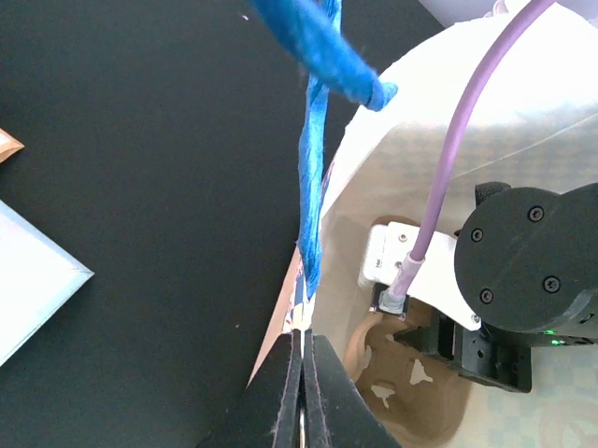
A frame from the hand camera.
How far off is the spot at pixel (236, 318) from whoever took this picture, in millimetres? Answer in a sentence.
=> It's roughly 345 millimeters from the lens.
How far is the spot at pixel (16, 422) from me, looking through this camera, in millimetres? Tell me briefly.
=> About 269 millimeters.
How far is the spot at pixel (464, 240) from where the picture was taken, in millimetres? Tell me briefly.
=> Estimated at 165 millimeters.
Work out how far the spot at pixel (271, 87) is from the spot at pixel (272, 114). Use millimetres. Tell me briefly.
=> Best guess: 41 millimeters.
